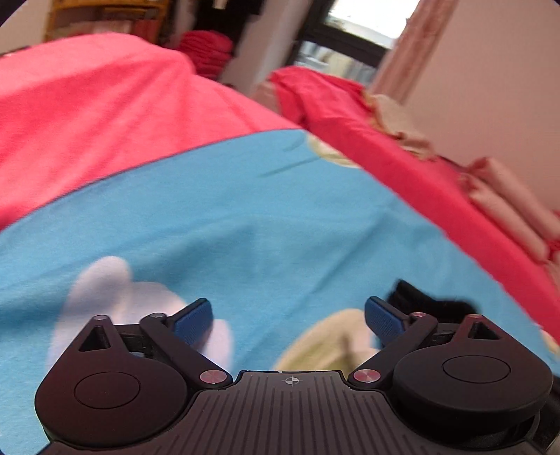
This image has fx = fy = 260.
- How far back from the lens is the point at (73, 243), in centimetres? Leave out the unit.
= 14
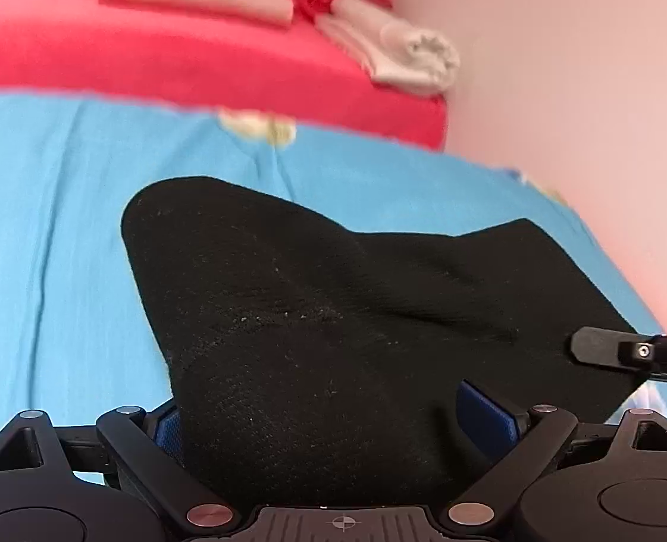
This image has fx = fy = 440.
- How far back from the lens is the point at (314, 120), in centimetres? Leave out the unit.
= 98
